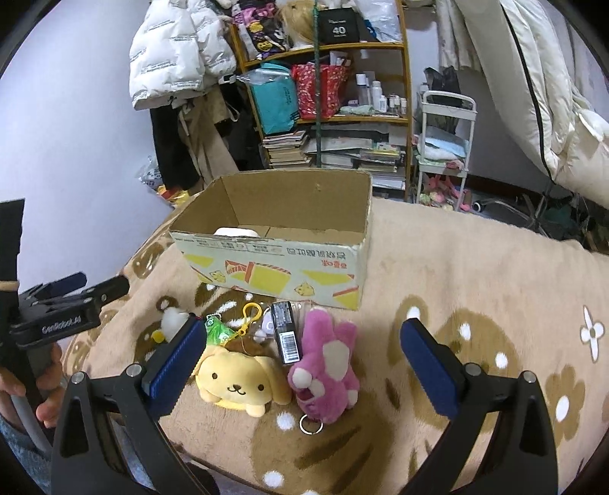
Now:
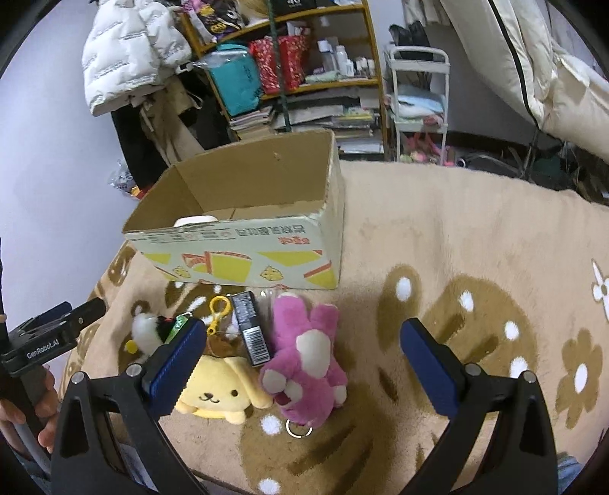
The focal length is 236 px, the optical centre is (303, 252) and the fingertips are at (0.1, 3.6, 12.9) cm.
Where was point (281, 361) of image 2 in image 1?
[309, 363]
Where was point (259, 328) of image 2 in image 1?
[293, 332]
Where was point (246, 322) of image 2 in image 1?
[283, 327]
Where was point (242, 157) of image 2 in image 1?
[285, 182]
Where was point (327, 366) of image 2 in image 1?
[345, 372]
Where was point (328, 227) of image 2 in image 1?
[362, 257]
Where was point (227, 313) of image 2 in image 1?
[257, 319]
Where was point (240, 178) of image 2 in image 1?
[281, 200]
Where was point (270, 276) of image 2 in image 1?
[303, 292]
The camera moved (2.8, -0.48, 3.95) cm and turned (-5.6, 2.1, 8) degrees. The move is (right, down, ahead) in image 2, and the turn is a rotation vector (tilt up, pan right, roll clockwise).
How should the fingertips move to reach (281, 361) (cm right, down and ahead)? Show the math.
Match in image 1: (309, 363)
Lens distortion: too large to triangulate
Depth by eye ~ 16.9 cm
Right of the camera ~ -1.7 cm
Down from the camera ~ 8.5 cm
From the fingertips = (right, down, depth) - fingertips = (-1.7, 8.5, 16.9) - (0.1, 3.6, 12.9) = (-1.8, 4.9, 4.0) cm
Between the fingers? no
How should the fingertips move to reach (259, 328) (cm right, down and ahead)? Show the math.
Match in image 1: (293, 332)
Lens distortion: too large to triangulate
Depth by eye ~ 18.5 cm
Right of the camera ~ -3.7 cm
Down from the camera ~ 6.2 cm
From the fingertips = (right, down, depth) - fingertips = (-3.7, 6.2, 18.5) - (0.1, 3.6, 12.9) = (-3.8, 2.6, 5.6) cm
Between the fingers? no
